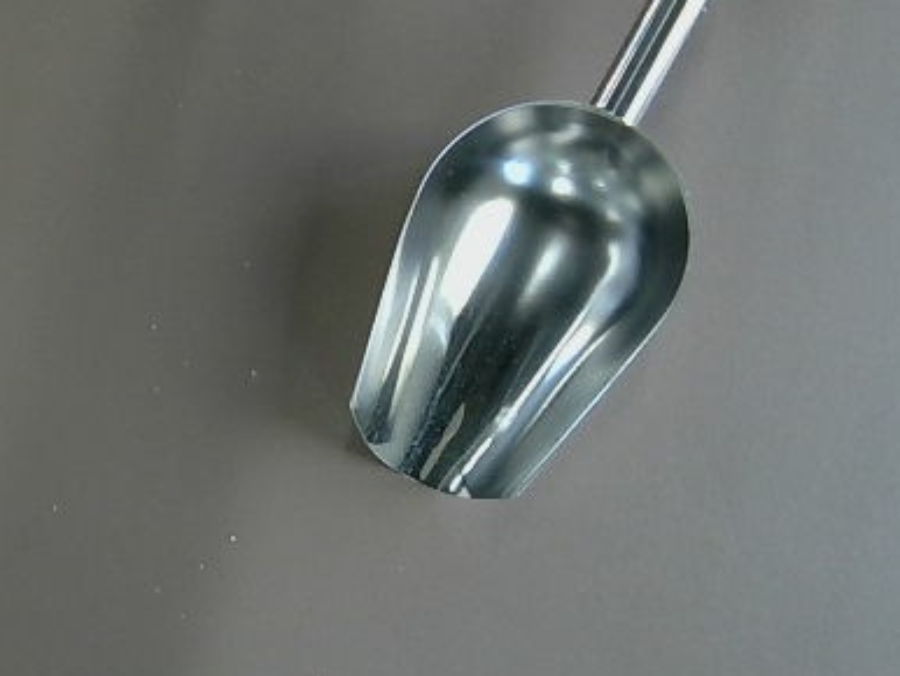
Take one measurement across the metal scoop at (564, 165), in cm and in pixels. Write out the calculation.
Physical size: about 8.0 cm
Edge pixels: (479, 123), (687, 227)
Size in pixels = sqrt((687 - 479)^2 + (227 - 123)^2) = 233 px
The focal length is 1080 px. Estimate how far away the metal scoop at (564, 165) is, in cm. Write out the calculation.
Distance = focal length * physical size / size in pixels = 1080 * 8.0 / 233 = 37.1 cm
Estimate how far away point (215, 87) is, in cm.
42.8
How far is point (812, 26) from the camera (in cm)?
41.6
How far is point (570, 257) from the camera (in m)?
0.39
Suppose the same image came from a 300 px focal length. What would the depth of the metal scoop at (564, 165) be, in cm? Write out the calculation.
Distance = focal length * physical size / size in pixels = 300 * 8.0 / 233 = 10.3 cm
